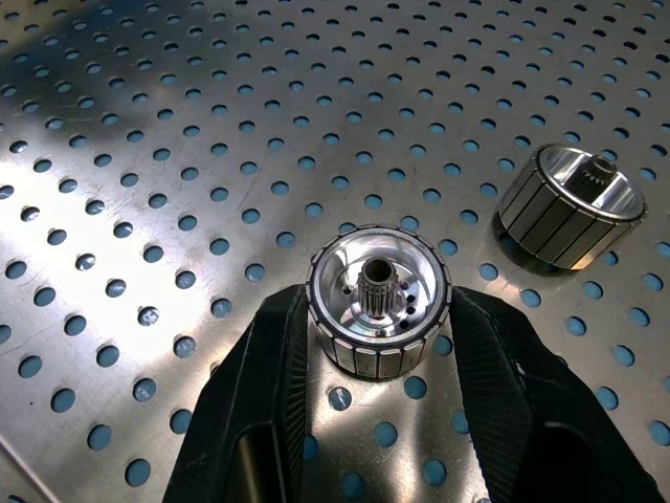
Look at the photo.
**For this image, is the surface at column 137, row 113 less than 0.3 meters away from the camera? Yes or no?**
yes

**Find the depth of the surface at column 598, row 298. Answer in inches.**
Somewhere near 5.1 inches.

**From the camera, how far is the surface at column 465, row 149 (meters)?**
The camera is 0.157 meters from the surface at column 465, row 149.

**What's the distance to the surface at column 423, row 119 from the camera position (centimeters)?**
16.5 centimeters.

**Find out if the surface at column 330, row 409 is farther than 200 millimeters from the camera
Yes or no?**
no

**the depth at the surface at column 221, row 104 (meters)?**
Approximately 0.167 meters.

